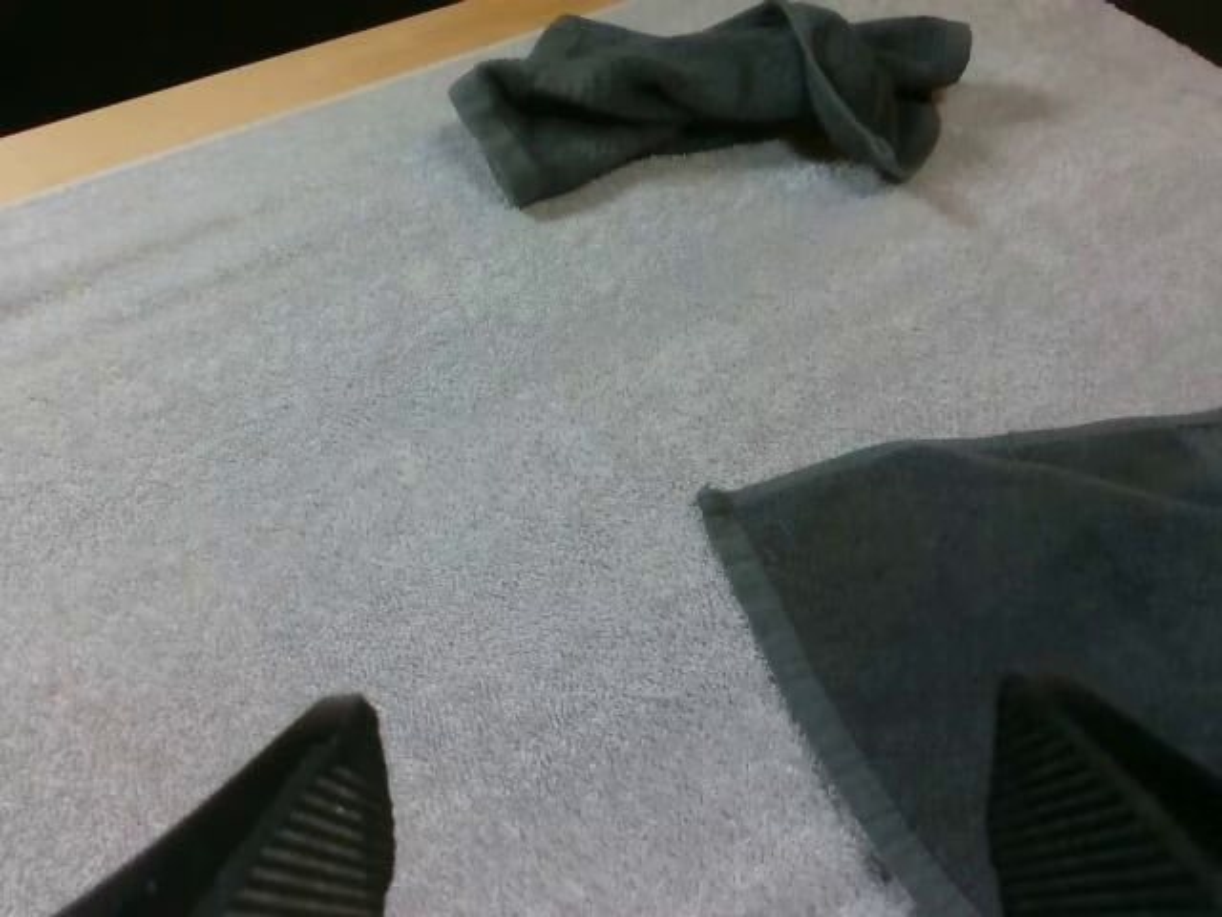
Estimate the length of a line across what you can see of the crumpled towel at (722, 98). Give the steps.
Actual size ≈ 26.5 cm
Edges: (458, 116), (955, 83)
Size in the image = √((955 − 458)² + (116 − 83)²) = 498 px
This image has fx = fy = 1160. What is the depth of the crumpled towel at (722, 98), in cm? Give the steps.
Distance from the camera = focal length × actual size ÷ size in the image = 1160 × 26.5 ÷ 498 = 61.7 cm
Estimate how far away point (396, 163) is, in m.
0.586
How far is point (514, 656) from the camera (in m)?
0.409
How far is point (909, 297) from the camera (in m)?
0.537
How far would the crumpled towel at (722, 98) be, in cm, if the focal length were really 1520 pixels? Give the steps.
Distance from the camera = focal length × actual size ÷ size in the image = 1520 × 26.5 ÷ 498 = 80.9 cm
